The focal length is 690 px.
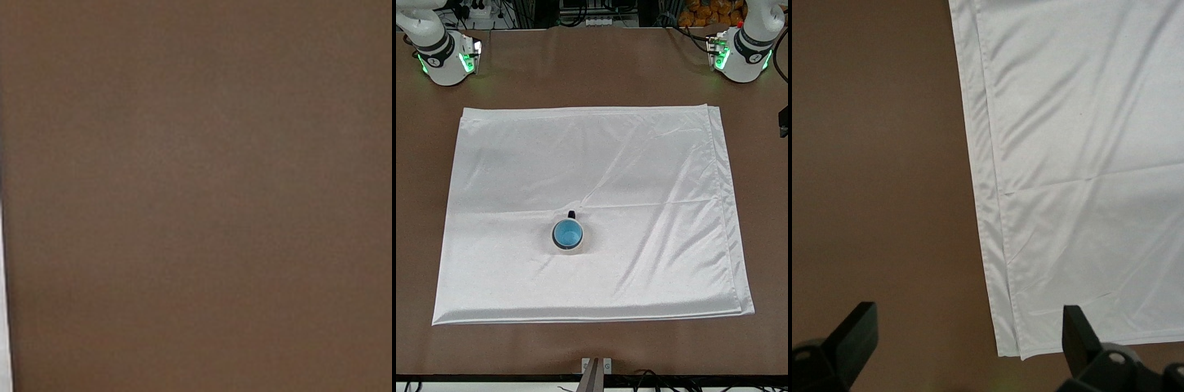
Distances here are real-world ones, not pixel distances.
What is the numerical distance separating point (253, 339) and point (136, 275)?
0.12m

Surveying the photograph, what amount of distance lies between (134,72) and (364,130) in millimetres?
209

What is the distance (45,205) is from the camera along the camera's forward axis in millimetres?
599

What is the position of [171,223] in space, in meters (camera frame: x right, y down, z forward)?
(-0.023, 0.025, 0.616)

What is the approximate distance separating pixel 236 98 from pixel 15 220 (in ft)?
0.73

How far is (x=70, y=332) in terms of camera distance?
600 millimetres

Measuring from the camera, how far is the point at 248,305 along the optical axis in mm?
624

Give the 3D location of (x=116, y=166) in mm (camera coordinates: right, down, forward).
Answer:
(-71, -26, 609)

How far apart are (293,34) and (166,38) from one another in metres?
0.11

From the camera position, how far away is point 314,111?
63.6 cm

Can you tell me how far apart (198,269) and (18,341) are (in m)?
0.17

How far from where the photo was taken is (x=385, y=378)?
0.64m

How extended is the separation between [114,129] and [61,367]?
0.713 feet

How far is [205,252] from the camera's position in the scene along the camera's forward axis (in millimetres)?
619

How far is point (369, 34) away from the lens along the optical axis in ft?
2.12

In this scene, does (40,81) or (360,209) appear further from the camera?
(360,209)

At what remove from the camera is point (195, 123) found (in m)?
0.62

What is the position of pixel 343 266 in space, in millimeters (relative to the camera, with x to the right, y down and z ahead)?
(128, 63, 637)

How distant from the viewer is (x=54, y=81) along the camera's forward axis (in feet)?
1.98
